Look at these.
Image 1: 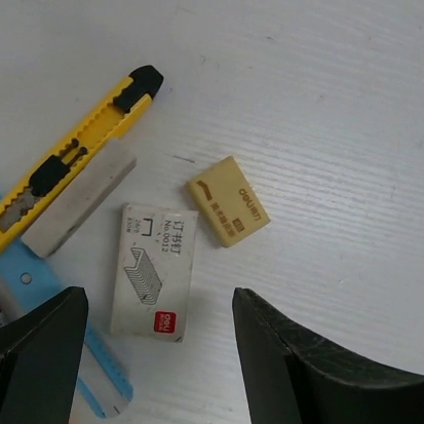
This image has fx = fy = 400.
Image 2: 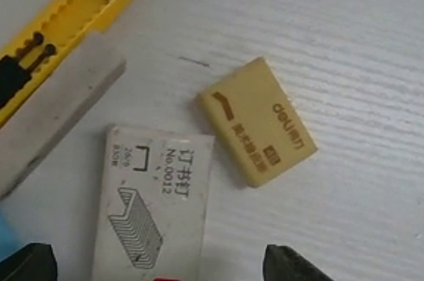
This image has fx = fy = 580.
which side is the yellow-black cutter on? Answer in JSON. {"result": "left"}
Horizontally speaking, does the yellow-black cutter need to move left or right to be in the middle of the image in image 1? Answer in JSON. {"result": "right"}
